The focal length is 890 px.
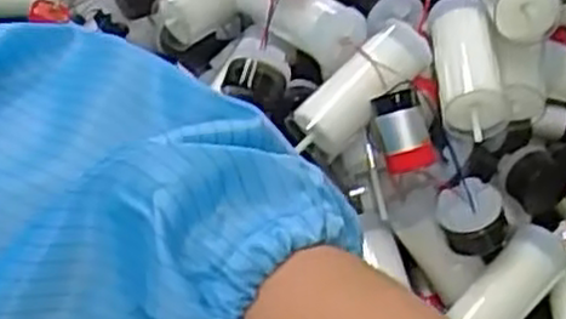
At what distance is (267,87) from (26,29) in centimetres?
8.2

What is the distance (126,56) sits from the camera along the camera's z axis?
0.293m

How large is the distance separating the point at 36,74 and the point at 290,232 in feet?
0.356

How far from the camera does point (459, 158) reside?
0.996ft

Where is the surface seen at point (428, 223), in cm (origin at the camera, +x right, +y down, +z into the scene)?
(5.0, 2.2, 30.8)

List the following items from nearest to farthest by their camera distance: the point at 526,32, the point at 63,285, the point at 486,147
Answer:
the point at 63,285 < the point at 526,32 < the point at 486,147

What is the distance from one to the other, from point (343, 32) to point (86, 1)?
0.126 meters

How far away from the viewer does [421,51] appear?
0.300 m

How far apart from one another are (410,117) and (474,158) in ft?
0.139

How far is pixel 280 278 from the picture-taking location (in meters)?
0.235

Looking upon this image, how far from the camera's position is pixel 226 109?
0.266 m

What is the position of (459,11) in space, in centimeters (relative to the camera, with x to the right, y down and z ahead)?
(6.0, -5.0, 30.2)

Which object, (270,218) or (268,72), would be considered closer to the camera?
(270,218)

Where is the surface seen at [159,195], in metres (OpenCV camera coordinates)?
(-0.032, 0.009, 0.229)

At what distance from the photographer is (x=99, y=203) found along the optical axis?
0.782 ft

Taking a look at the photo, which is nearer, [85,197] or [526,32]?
[85,197]

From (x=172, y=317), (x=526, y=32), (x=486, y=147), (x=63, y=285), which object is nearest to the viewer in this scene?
(x=172, y=317)

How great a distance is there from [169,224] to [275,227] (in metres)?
0.030

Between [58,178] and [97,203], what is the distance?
1.06 inches

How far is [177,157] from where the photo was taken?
236 millimetres

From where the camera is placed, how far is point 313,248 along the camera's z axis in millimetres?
242

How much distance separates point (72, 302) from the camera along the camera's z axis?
0.829 feet

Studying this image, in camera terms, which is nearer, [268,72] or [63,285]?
[63,285]
